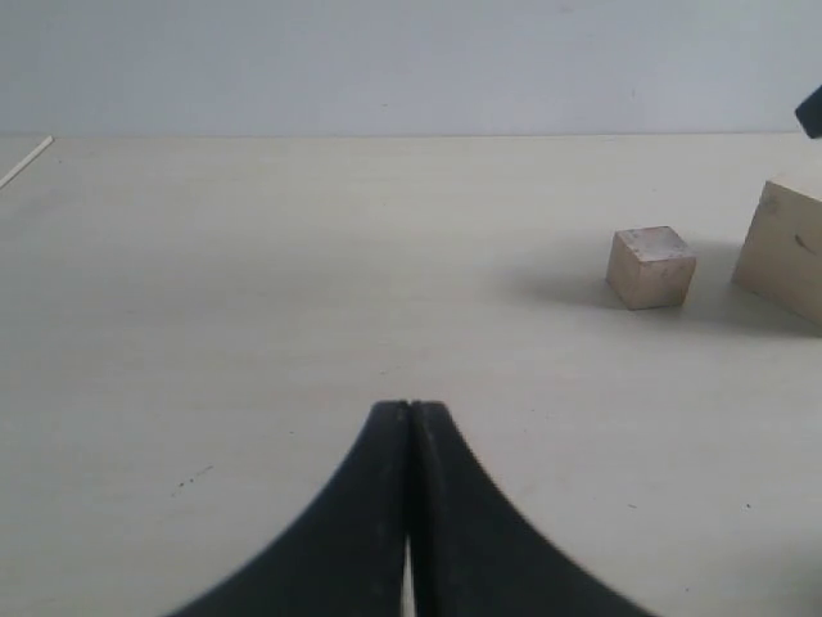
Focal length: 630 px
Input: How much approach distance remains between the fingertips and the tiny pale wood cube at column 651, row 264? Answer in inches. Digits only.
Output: 11.2
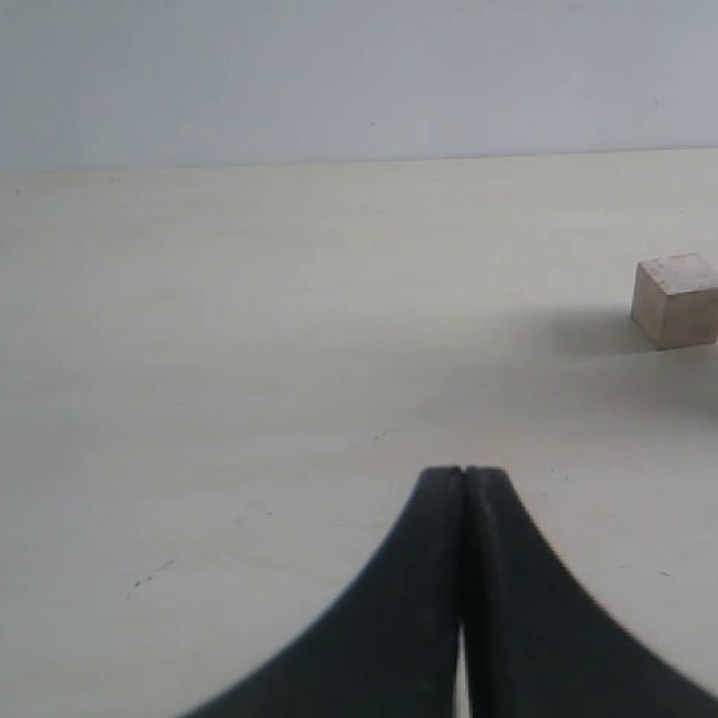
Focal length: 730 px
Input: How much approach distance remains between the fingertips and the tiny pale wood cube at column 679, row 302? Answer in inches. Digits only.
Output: 11.7
